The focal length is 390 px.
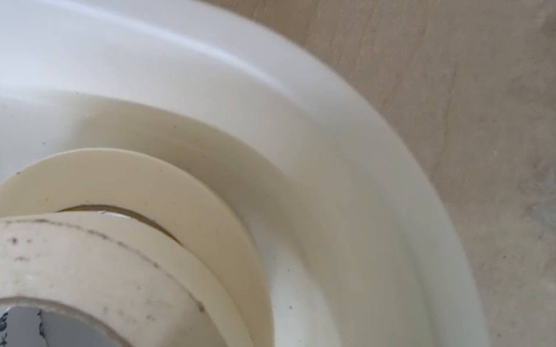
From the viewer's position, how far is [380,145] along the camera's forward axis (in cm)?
8.0

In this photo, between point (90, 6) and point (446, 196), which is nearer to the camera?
point (90, 6)

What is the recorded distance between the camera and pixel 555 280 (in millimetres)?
175

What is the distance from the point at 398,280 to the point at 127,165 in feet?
0.28

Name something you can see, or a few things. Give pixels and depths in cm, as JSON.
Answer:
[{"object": "top roll", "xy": [44, 257], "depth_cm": 8.5}]

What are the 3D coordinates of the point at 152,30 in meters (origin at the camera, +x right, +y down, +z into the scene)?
(-0.026, -0.028, 0.079)

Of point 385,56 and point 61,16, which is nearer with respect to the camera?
point 61,16

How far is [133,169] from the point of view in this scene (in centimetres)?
12.4

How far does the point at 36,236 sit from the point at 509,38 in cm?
19.1

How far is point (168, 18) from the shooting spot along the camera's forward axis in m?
0.08

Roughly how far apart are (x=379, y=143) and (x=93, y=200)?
0.295ft

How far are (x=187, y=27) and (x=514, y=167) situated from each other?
151mm

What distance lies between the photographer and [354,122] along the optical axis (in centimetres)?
8.0

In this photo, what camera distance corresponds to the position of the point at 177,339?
8.6 centimetres

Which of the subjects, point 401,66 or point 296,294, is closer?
point 296,294

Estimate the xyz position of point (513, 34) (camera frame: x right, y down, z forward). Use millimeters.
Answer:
(94, -53, 184)

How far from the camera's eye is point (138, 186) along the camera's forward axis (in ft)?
0.41

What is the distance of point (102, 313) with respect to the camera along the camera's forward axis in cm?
8.5
